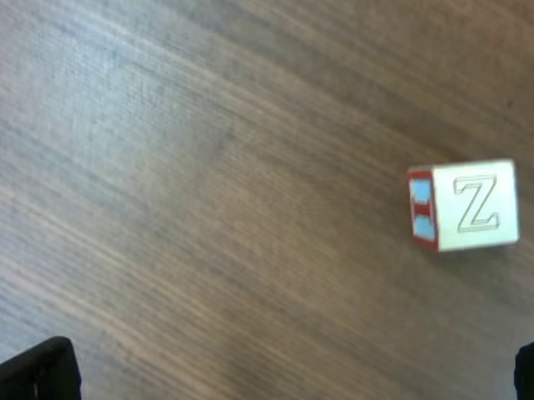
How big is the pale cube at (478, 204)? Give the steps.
Actual size ≈ 3.7 cm
Endpoints: (412, 210), (517, 201)
Size in the image = √((517 − 412)² + (210 − 201)²) = 105 px
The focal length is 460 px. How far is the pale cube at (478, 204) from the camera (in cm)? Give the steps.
Distance = focal length × actual size ÷ size in the image = 460 × 3.7 ÷ 105 = 16.2 cm
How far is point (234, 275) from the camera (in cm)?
18.8
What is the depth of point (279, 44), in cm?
18.7
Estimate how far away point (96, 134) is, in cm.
18.1
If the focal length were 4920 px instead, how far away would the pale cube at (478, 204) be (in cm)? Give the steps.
Distance = focal length × actual size ÷ size in the image = 4920 × 3.7 ÷ 105 = 173.4 cm
